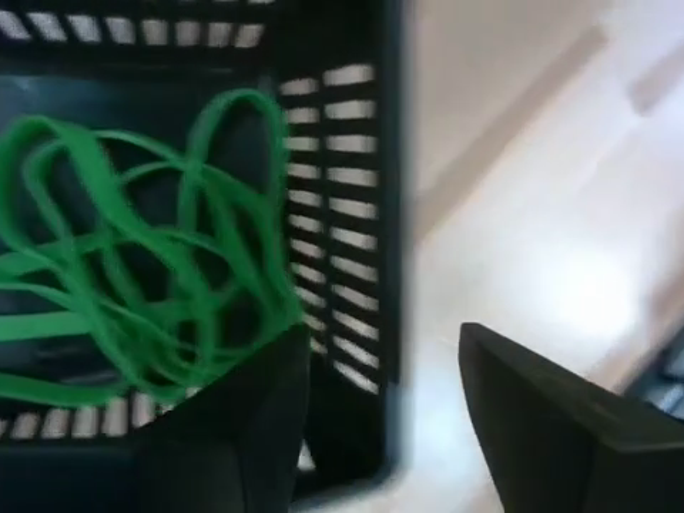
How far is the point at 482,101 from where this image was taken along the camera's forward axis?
0.157 m

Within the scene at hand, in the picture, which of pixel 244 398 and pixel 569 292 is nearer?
pixel 244 398

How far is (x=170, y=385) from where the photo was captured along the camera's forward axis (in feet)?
0.427

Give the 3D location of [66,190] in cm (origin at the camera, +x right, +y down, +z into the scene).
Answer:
(-7.1, -1.7, 11.9)

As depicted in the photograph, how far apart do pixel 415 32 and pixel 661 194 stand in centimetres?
13.8

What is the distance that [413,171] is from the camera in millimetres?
154

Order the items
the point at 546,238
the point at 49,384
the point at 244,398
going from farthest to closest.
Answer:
1. the point at 546,238
2. the point at 49,384
3. the point at 244,398

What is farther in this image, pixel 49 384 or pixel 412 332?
pixel 412 332

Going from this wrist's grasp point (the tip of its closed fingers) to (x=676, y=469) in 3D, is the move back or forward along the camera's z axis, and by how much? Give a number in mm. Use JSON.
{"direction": "back", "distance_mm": 64}

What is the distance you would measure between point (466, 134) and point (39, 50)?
0.409 feet

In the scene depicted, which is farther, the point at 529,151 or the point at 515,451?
the point at 529,151

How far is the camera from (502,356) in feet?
0.278

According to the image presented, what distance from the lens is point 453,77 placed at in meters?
0.151

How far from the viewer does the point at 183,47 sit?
0.120 metres

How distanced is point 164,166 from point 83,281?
37 millimetres

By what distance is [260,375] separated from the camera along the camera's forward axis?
0.077 m

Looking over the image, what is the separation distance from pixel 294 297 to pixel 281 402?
64mm

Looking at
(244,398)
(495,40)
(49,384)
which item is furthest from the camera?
(495,40)

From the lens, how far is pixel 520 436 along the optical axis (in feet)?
0.250

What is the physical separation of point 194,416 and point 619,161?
0.629 ft

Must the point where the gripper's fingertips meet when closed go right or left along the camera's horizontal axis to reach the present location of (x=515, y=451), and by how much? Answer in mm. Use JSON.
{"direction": "right", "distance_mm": 18}

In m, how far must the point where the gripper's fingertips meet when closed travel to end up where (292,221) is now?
0.048

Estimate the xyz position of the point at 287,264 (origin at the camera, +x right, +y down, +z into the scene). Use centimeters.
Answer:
(-1.7, 0.2, 14.0)

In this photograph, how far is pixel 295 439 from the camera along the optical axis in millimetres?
87

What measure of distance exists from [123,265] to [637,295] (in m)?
0.215

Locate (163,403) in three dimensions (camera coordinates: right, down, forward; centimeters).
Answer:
(-5.0, 4.1, 12.9)

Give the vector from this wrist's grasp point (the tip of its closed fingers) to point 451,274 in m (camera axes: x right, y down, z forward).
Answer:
(0.029, -0.014, 0.060)
